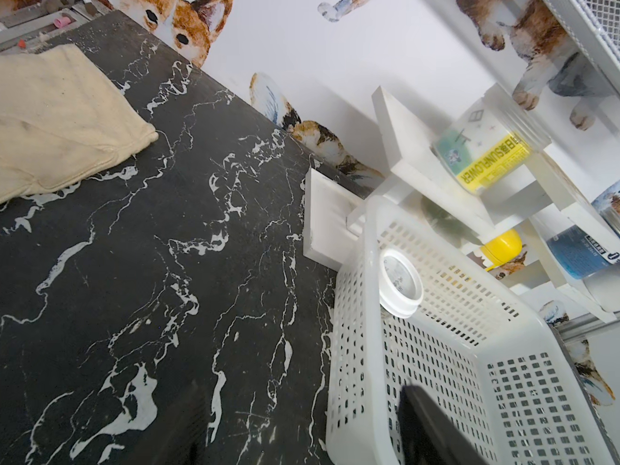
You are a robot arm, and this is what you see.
[INFO] farther one between the point at (199, 458) and the point at (85, 48): point at (85, 48)
[INFO] depth order the point at (451, 46) vs the point at (304, 449) - farther: point at (451, 46)
[INFO] camera-to-point at (401, 267) distance (inches): 14
